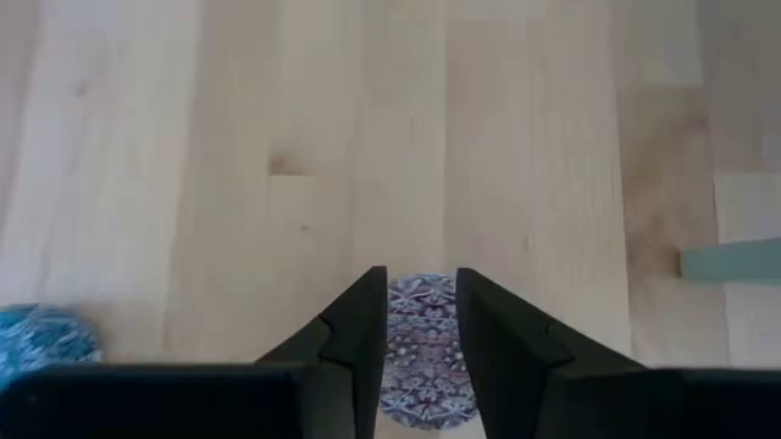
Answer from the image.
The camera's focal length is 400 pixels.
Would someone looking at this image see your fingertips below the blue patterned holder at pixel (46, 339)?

no

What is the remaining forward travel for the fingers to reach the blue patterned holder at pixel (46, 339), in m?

about 0.039 m

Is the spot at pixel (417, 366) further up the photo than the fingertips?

no

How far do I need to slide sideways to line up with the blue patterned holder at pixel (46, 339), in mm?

left: 153 mm

